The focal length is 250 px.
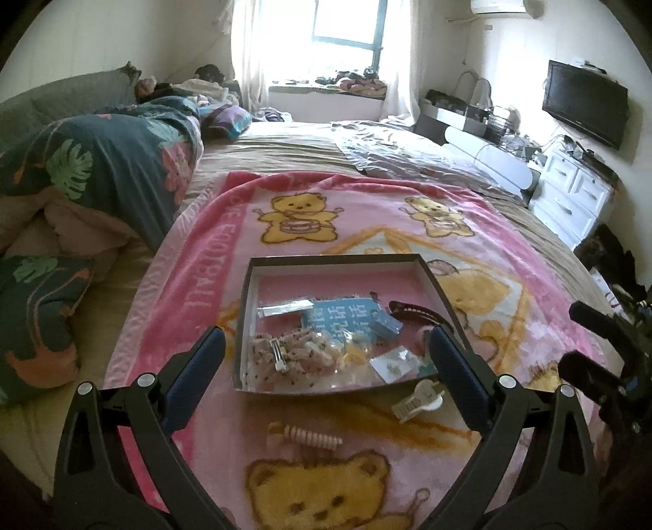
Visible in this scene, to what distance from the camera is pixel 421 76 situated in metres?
2.10

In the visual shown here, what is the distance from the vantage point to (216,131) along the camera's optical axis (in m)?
1.01

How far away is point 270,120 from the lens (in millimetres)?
2030

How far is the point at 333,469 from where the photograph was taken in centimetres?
19.5

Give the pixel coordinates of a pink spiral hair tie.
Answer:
(310, 438)

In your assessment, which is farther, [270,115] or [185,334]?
[270,115]

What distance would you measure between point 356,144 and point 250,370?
42.89 inches

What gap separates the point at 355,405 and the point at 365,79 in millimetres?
2975

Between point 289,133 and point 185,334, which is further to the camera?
point 289,133

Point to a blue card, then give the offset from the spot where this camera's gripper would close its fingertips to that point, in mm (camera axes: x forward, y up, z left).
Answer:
(338,316), offset (229, -47, -20)

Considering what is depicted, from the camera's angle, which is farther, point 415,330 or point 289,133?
point 289,133

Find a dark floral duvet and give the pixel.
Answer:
(106,171)

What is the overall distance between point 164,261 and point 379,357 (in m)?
0.40

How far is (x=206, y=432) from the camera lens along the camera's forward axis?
0.691 ft

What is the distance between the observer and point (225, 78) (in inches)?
76.00

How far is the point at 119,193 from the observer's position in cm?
29.6

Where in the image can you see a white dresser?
(575, 196)

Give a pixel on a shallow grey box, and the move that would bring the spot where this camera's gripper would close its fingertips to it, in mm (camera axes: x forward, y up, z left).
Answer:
(247, 294), offset (226, -16, 114)

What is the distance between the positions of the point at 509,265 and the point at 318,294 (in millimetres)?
477

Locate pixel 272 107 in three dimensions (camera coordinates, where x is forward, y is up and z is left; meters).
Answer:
(2.312, 1.650, 0.567)

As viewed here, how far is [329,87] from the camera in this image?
230.5 centimetres

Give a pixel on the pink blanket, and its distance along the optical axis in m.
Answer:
(228, 253), 0.451 m

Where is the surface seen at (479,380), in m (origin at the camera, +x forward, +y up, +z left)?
(0.068, -0.042, -0.054)
